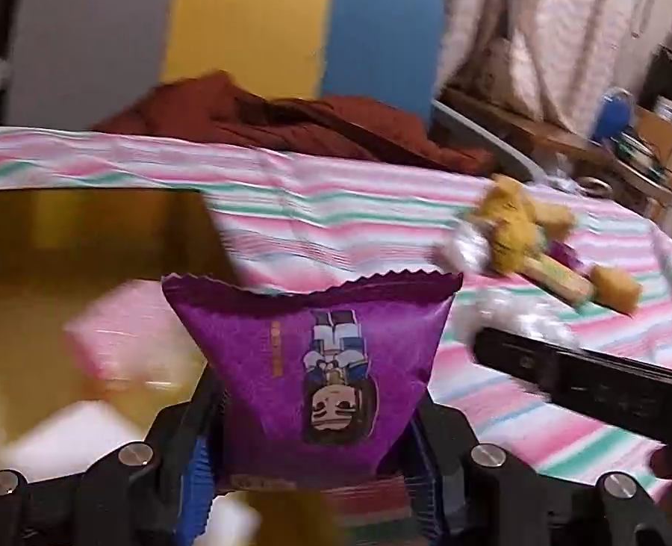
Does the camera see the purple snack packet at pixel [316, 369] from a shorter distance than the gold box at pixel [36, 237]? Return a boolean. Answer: True
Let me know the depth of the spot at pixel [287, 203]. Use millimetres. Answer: I'd say 446 millimetres.
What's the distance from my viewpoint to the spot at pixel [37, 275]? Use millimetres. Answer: I'd say 269 millimetres.
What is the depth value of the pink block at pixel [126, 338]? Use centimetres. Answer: The pink block at pixel [126, 338] sits about 21.8 centimetres away.
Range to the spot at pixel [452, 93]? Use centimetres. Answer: I'd estimate 140.9 centimetres.
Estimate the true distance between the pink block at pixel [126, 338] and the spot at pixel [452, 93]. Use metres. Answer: Straight line: 1.434 metres.
